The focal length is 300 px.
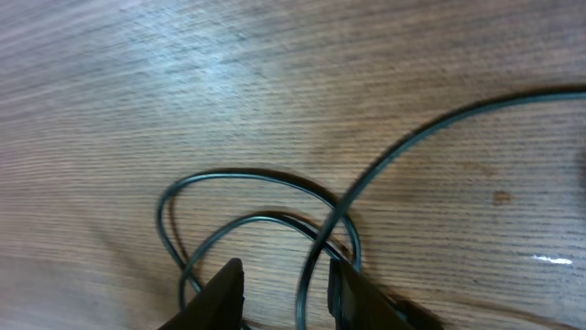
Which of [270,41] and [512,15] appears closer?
[512,15]

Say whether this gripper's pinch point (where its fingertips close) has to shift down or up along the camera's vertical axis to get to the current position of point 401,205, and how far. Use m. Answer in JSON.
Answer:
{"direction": "up", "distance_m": 0.019}

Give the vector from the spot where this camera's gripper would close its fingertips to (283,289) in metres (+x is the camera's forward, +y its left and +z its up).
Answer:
(0.051, 0.003, -0.026)

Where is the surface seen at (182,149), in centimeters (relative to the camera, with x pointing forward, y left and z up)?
(13.5, 4.9, 0.7)

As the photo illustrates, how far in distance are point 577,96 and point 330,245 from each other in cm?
9.3

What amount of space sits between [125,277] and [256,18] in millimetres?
177

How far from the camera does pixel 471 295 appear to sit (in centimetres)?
11.3

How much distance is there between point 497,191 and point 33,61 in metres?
0.212

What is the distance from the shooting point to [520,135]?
8.9 centimetres

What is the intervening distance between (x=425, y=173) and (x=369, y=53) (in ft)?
0.147

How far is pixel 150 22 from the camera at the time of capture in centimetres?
11.8

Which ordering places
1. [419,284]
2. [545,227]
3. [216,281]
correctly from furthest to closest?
[419,284]
[545,227]
[216,281]

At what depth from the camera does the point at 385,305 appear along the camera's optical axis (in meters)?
0.064

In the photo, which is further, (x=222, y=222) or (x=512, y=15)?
(x=222, y=222)

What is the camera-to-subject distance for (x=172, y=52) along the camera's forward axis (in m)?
0.119

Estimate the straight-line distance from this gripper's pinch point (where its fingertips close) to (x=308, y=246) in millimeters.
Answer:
37

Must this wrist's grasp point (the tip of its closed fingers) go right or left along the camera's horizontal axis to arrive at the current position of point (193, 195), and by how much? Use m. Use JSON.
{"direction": "left", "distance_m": 0.046}

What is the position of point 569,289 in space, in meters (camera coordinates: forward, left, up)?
(0.100, -0.095, -0.042)

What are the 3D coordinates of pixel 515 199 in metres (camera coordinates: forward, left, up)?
(0.096, -0.073, -0.011)

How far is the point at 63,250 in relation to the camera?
0.204 metres

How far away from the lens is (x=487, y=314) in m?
0.114

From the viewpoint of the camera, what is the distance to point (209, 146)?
0.130m

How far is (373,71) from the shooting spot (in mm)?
97

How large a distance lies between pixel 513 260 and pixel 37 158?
0.244 metres

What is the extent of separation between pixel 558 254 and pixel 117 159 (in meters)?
0.189

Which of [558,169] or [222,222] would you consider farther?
[222,222]

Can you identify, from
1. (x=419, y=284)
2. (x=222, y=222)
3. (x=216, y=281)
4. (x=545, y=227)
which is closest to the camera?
(x=216, y=281)
